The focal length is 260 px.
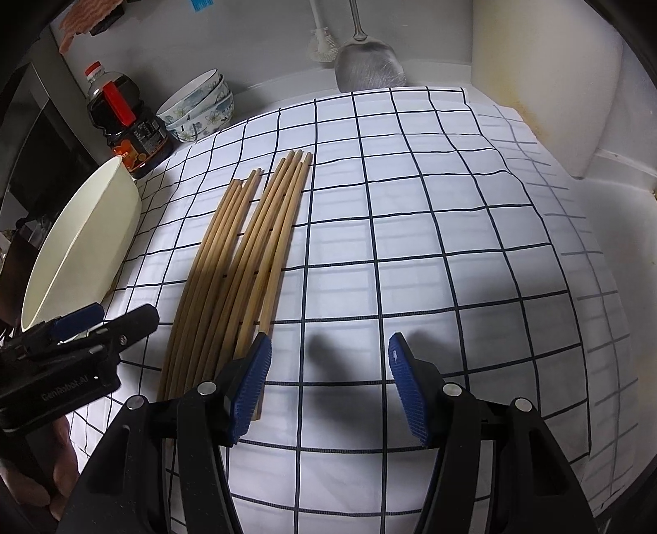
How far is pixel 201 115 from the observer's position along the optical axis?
0.922 feet

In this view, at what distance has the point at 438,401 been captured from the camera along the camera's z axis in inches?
2.68

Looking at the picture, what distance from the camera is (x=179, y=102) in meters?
0.247

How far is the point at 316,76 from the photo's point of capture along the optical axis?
1.101ft

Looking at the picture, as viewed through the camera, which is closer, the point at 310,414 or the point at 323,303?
the point at 310,414

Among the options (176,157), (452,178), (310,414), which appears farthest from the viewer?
(176,157)

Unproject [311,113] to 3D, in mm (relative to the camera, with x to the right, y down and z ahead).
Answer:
(-20, -188, 272)

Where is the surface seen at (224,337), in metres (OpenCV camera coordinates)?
(-0.070, 0.047, 0.157)

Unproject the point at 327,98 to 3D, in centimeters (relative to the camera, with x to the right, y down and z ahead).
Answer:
(-0.2, -21.2, 27.1)

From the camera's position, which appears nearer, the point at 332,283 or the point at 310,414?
the point at 310,414

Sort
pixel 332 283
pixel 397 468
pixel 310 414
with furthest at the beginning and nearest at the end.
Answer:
pixel 332 283, pixel 310 414, pixel 397 468

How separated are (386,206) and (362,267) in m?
0.057

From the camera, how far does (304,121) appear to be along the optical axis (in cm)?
27.1

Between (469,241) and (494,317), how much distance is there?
0.058m

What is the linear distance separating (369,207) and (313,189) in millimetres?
55

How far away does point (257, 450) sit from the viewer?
11.6cm

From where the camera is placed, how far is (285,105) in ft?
1.166

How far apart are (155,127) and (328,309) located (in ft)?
1.456

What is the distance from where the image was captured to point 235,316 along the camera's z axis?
16.3 cm

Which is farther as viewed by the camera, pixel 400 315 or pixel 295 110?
pixel 295 110

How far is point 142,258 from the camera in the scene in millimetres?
227

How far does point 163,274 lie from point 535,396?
1.007 ft

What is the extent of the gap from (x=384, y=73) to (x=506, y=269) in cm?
28.5
